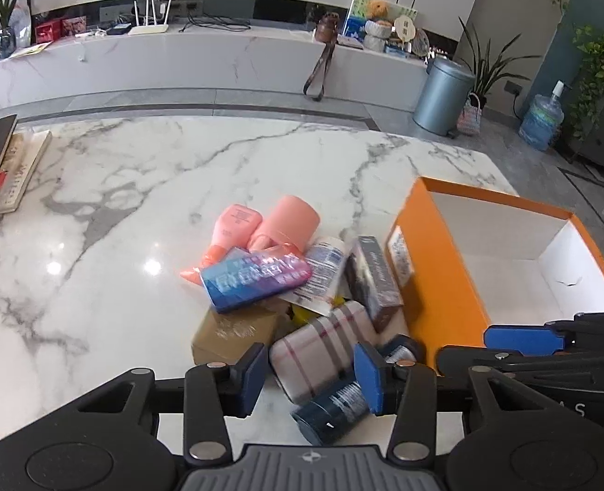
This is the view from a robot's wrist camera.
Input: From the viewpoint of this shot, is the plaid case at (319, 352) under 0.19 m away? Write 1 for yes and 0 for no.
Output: 0
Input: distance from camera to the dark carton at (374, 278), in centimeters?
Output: 33.0
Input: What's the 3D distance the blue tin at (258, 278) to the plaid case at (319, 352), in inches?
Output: 3.3
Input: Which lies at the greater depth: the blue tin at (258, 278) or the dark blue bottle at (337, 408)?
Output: blue tin
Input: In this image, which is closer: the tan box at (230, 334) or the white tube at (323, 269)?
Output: tan box
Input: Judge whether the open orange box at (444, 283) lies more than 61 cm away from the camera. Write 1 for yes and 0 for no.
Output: 0
